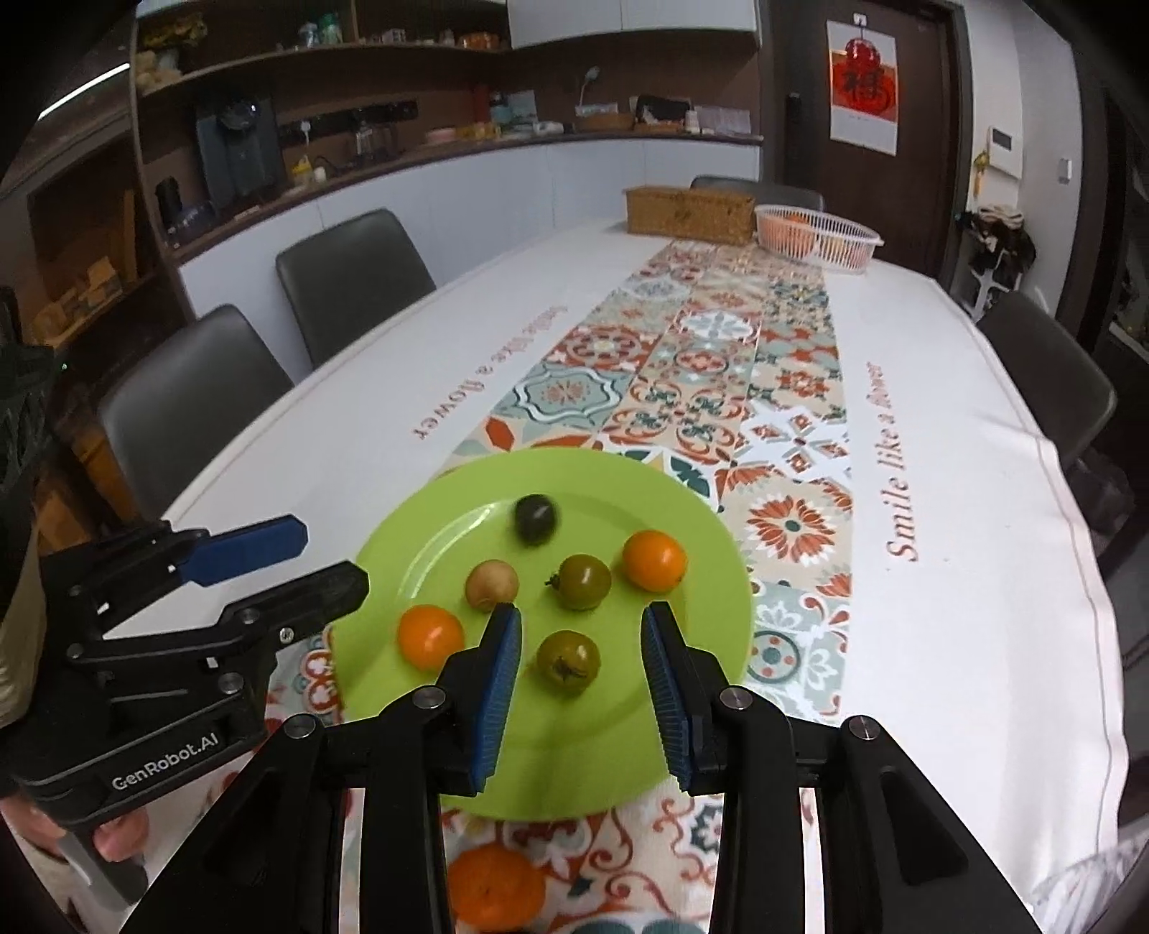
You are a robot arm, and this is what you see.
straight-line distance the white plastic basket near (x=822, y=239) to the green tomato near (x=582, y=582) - 74.0 centimetres
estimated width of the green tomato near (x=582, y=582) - 2.7 centimetres
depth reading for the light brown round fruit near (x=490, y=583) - 21.2 centimetres
